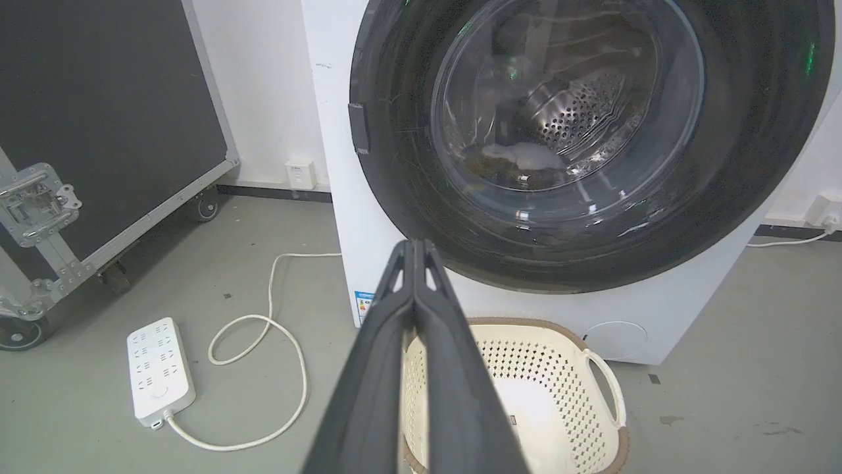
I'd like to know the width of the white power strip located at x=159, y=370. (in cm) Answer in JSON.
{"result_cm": 11.1}
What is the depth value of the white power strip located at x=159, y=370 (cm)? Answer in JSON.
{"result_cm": 62.0}
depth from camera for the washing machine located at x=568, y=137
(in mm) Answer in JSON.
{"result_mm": 433}
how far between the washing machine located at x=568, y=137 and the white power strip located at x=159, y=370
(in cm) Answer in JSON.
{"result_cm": 84.4}
